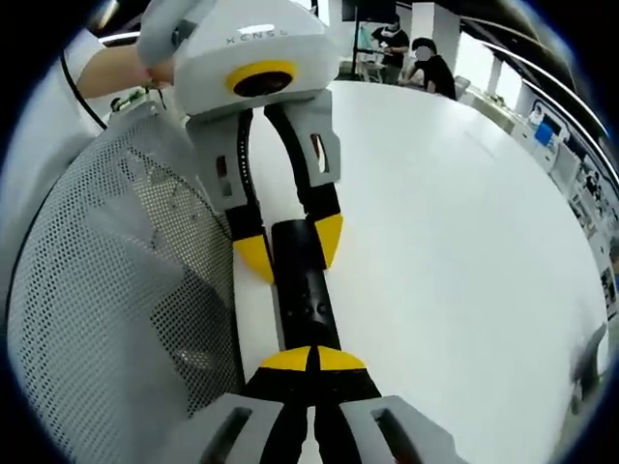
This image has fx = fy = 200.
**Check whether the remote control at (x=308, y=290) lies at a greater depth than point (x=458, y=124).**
Nope.

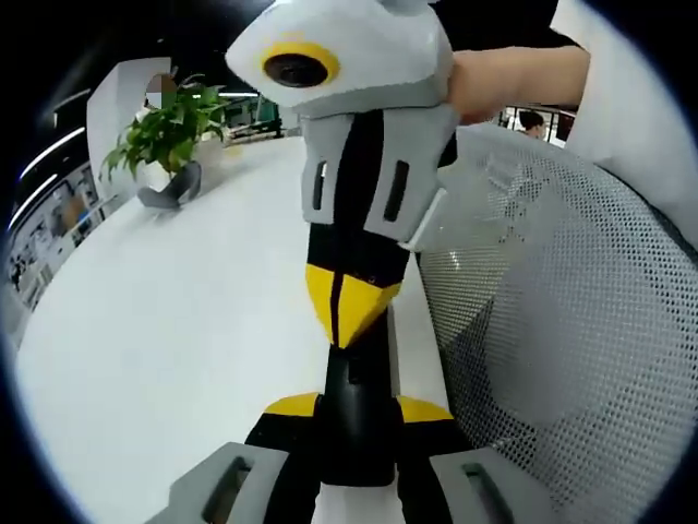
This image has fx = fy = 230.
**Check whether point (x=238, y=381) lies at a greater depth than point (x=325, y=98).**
Yep.

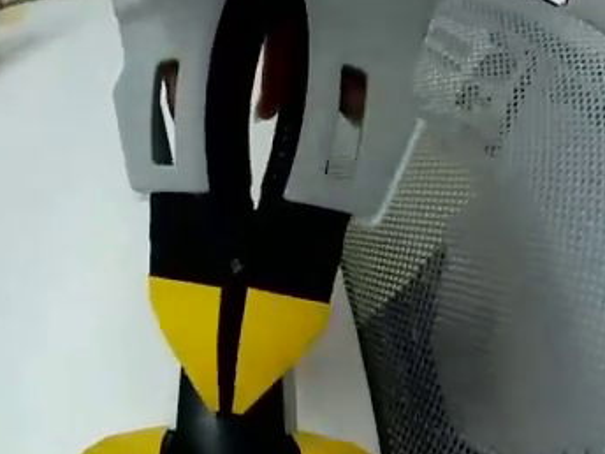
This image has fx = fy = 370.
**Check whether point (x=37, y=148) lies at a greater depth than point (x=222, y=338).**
Yep.

